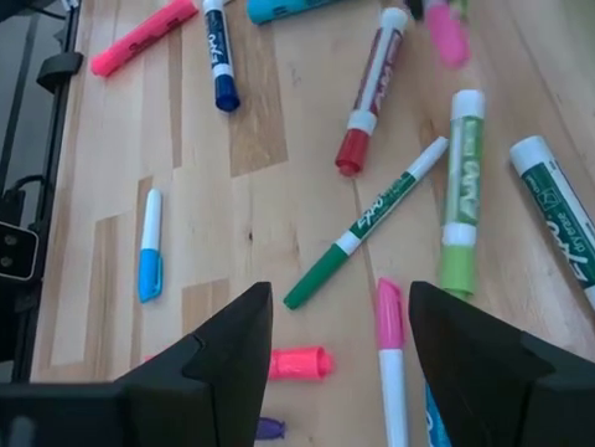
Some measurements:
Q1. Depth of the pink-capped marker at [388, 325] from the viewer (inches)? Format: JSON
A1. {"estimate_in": 8}

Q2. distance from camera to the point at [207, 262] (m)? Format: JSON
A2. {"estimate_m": 0.28}

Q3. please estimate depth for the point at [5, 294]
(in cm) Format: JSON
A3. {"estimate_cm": 33}

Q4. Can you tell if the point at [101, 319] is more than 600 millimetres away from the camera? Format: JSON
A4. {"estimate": false}

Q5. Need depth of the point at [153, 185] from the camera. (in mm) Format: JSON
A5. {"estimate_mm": 322}

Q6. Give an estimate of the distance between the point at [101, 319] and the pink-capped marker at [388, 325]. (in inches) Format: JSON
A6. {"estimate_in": 8}

